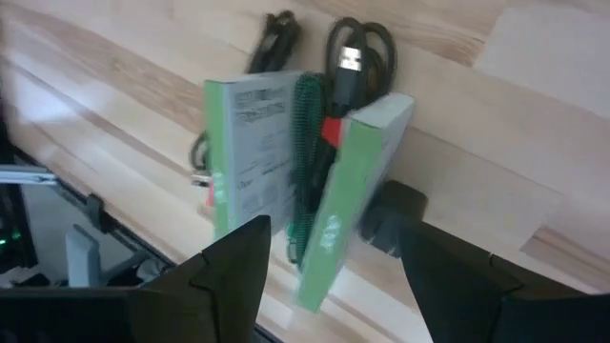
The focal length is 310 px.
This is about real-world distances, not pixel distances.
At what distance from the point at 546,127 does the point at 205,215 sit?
0.294m

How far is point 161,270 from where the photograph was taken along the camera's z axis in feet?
1.320

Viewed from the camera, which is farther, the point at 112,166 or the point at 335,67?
the point at 112,166

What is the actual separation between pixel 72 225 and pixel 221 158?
17.80 inches

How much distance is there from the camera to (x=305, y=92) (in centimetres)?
20.1

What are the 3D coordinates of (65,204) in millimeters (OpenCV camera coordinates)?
(-366, 47, 466)

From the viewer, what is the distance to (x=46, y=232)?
544 mm

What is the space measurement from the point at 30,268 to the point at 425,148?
2.583 ft

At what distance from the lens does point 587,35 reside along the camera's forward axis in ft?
0.481

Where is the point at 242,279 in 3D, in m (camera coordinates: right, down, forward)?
(-0.015, 0.025, 0.074)

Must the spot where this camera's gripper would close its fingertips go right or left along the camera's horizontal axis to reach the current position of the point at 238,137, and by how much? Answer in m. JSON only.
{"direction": "left", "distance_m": 0.047}

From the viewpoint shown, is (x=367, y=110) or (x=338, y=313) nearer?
(x=367, y=110)

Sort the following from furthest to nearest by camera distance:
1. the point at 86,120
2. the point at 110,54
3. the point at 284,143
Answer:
the point at 86,120 → the point at 110,54 → the point at 284,143

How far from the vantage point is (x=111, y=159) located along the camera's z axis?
1.214ft

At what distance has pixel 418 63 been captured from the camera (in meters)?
0.184

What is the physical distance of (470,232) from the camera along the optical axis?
20.5 cm

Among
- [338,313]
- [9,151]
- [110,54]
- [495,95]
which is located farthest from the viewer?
[9,151]

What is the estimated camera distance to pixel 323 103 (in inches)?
7.95

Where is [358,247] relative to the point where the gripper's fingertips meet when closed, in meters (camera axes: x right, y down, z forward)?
(0.033, 0.041, 0.140)

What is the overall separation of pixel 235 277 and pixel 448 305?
0.172 feet

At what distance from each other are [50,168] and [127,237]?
0.168 m

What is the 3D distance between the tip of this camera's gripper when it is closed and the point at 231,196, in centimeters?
8.6

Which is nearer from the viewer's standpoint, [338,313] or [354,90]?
[354,90]

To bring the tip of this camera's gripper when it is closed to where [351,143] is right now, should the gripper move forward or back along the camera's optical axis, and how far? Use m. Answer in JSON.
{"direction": "forward", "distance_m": 0.020}

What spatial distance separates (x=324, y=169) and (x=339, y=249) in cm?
6.9

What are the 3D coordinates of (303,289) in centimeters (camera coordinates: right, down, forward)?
(-0.1, 6.5, 17.2)

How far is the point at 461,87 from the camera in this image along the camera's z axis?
178 mm
